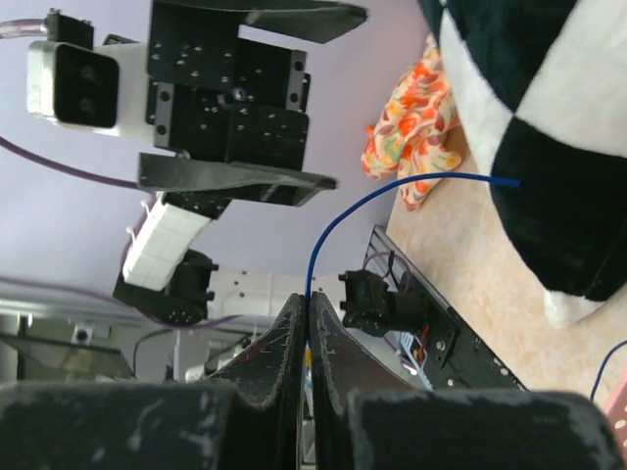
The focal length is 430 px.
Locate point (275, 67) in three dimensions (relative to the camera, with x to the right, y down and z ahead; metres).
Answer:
(-0.024, -0.109, 0.276)

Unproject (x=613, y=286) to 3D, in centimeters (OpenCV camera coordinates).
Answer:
(25.5, 4.4, 35.1)

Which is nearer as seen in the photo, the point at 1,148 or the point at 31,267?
the point at 1,148

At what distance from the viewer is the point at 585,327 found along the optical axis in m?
0.391

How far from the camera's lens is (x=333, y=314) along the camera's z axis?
0.114m

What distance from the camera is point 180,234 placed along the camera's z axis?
451 mm

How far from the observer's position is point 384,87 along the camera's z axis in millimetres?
845

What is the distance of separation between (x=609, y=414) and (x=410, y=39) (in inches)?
29.35

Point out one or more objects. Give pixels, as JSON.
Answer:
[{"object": "thin blue cable", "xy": [438, 175]}]

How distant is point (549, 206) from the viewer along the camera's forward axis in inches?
12.52

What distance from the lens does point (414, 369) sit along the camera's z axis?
675mm

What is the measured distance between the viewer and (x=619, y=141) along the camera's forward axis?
26.0cm

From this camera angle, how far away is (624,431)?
0.273m

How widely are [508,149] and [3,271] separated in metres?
0.935

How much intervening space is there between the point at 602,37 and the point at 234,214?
28.88 inches

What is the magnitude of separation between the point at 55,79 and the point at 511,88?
0.920ft

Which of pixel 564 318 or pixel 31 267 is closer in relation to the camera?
pixel 564 318

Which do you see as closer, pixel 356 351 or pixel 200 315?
pixel 356 351
